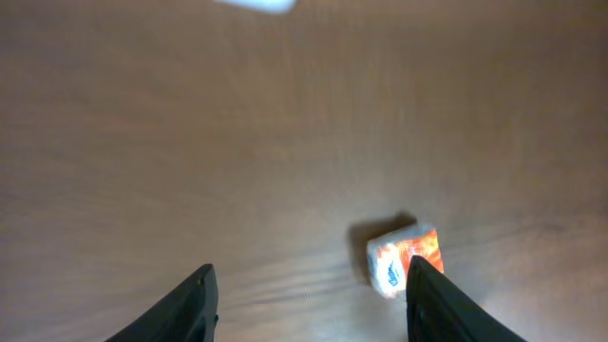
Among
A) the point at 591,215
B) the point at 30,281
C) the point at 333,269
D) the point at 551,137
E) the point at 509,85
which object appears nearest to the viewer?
the point at 30,281

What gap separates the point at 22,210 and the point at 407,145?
335 millimetres

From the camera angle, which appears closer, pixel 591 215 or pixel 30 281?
pixel 30 281

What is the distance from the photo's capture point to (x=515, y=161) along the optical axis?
388 millimetres

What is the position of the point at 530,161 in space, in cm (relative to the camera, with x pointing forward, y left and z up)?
(39.8, -29.3, 1.4)

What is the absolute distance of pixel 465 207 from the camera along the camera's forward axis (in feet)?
1.18

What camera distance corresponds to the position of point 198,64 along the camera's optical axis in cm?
25.8

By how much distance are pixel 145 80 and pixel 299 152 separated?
0.14 meters

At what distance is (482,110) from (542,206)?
0.536 ft

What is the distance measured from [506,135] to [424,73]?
0.14 meters

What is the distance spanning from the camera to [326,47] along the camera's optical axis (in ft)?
0.98

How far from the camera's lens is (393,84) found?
1.065ft

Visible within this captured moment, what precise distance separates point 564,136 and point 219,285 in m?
0.52

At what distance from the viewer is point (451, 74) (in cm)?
35.2

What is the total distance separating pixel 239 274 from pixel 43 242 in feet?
0.48

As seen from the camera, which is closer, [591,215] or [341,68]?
[341,68]

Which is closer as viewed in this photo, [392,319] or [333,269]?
[333,269]

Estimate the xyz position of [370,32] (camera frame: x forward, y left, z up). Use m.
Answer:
(0.315, -0.066, 0.143)

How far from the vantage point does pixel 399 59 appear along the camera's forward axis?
32.7cm

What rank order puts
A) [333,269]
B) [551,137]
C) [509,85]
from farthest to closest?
1. [551,137]
2. [509,85]
3. [333,269]

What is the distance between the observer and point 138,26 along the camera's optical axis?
24.2 centimetres

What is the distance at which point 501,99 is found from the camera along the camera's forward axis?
37.9 cm

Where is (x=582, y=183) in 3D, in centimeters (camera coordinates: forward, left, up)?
(43.6, -39.7, -1.7)
